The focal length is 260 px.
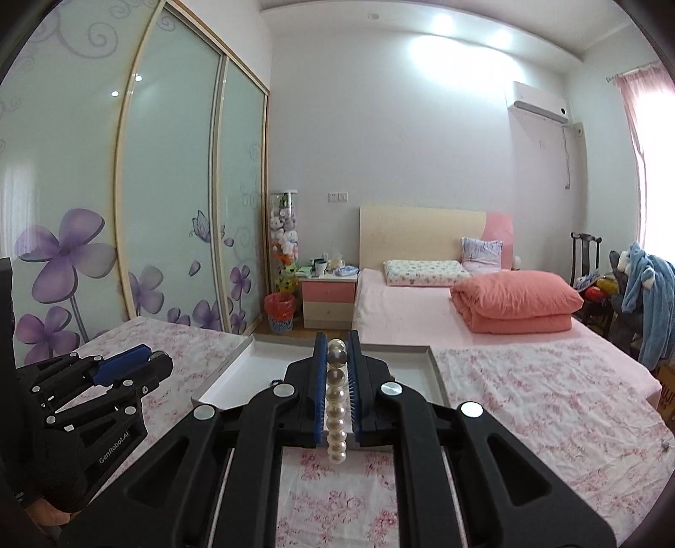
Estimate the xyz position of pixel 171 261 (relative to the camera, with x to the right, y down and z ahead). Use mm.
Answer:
(-877, -65, 1184)

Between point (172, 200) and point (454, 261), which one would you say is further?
point (454, 261)

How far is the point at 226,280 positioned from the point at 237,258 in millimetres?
234

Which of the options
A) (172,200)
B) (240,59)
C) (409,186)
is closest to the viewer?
(172,200)

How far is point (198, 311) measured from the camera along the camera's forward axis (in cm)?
142.7

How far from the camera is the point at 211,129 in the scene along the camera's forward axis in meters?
1.375

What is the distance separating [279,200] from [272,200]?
0.075 meters

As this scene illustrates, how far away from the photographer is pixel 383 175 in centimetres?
219.4

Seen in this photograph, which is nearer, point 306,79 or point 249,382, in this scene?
point 249,382

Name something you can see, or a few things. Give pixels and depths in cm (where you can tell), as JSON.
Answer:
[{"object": "tray", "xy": [437, 373], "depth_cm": 35.0}, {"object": "white pearl bracelet", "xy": [336, 405]}]

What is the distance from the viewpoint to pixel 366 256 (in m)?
2.279

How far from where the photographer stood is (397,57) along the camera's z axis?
1.886 metres

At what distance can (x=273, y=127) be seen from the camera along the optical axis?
2.195m

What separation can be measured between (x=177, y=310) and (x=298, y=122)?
1956 millimetres

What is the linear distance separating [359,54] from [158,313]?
2794 mm

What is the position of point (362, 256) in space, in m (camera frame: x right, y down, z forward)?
(0.221, -0.148, 2.283)

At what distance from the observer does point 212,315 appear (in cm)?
157.4

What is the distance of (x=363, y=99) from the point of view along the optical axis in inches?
80.65
